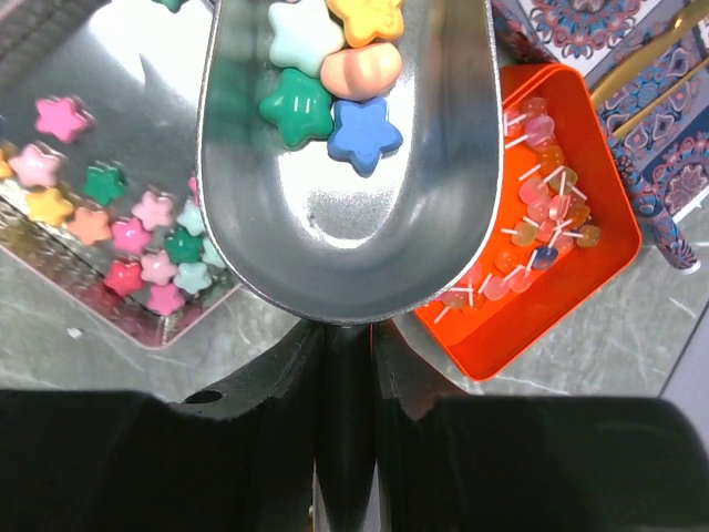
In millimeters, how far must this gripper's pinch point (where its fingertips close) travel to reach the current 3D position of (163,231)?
198

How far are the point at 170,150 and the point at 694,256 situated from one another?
435 millimetres

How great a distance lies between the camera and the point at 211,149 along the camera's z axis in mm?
114

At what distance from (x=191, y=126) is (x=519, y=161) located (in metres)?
0.246

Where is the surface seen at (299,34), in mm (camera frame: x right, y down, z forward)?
(-18, -65, 123)

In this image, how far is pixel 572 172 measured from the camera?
36.0cm

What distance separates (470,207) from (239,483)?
9.1 centimetres

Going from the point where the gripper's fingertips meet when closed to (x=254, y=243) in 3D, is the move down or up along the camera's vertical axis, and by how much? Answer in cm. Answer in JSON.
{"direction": "up", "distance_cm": 2.4}

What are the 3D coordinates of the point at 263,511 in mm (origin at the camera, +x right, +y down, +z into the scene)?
(-15, 38, 66)

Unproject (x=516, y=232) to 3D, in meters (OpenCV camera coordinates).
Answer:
(0.131, -0.027, 0.372)

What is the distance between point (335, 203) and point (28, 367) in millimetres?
295

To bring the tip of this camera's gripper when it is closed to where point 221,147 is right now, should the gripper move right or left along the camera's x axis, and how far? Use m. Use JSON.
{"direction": "left", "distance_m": 0.033}

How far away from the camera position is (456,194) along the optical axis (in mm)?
126

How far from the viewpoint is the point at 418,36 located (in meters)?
0.128

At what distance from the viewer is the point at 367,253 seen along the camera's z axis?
134mm

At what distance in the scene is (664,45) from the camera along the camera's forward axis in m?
0.350

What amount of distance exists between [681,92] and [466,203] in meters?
0.379

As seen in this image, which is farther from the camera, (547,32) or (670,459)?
(547,32)

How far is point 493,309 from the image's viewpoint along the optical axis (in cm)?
40.3

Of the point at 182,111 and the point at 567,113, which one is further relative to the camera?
the point at 567,113

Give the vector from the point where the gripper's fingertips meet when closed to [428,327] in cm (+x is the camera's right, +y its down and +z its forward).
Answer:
(6.0, 3.5, 21.6)

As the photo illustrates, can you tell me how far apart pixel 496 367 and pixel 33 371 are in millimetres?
348

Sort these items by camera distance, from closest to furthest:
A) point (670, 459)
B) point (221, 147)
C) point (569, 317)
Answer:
point (670, 459) → point (221, 147) → point (569, 317)

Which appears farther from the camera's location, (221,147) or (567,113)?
(567,113)

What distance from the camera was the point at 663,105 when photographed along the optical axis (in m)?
0.376

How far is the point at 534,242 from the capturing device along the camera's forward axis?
15.14 inches

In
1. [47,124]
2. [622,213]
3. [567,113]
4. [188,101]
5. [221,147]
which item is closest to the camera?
[221,147]
